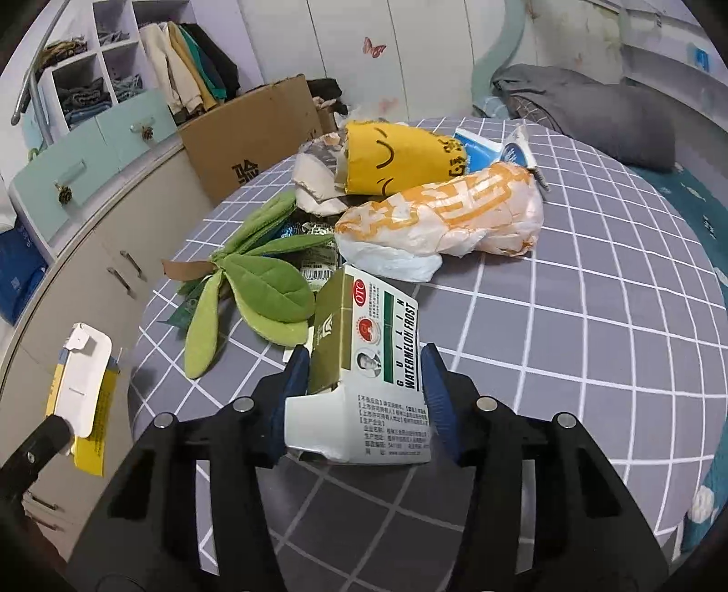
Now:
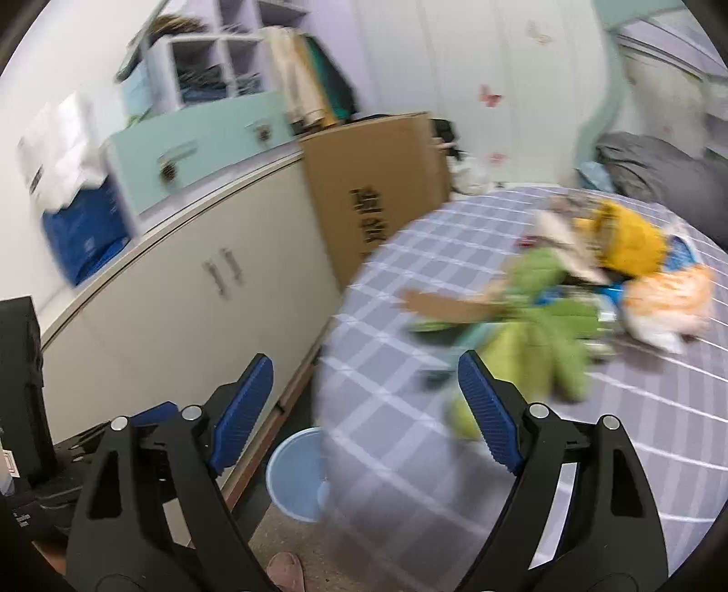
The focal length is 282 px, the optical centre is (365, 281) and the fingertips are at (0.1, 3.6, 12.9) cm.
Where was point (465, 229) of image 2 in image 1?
[268, 187]
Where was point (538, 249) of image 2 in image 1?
[284, 194]
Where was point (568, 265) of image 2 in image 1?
[300, 203]
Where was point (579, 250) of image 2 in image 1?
[318, 184]
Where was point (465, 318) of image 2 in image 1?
[188, 275]
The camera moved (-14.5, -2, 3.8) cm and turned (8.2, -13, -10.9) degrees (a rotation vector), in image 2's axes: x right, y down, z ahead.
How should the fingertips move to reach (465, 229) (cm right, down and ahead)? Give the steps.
Same point in image 1: (268, 187)
Lens distortion: too large to triangulate
Depth: about 32.3 cm
Right of the camera: about 12.2 cm
Down from the camera: about -6.2 cm
From the fingertips = (right, down, depth) - fingertips = (12.2, -6.2, 32.3) - (0.1, 3.6, 12.9) = (12.1, -9.8, 19.4) cm
Between the fingers? no
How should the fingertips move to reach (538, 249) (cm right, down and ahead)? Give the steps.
Same point in image 1: (284, 194)
Lens distortion: too large to triangulate
Depth: about 19.7 cm
Right of the camera: about 14.1 cm
Down from the camera: about -2.5 cm
From the fingertips = (right, down, depth) - fingertips = (14.1, -2.5, 19.7) - (0.1, 3.6, 12.9) = (14.0, -6.1, 6.8) cm
Between the fingers? no
